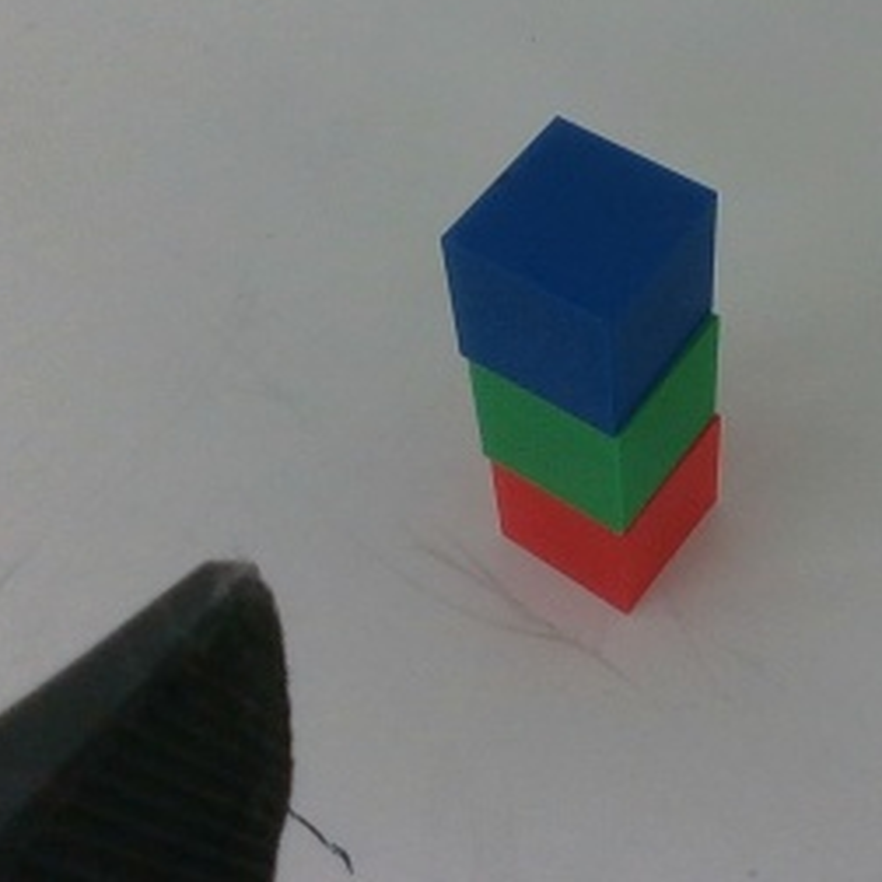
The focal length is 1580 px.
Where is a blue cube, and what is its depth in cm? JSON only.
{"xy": [582, 246], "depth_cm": 38.8}
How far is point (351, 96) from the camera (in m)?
0.622
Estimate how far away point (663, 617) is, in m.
0.485
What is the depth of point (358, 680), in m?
0.469
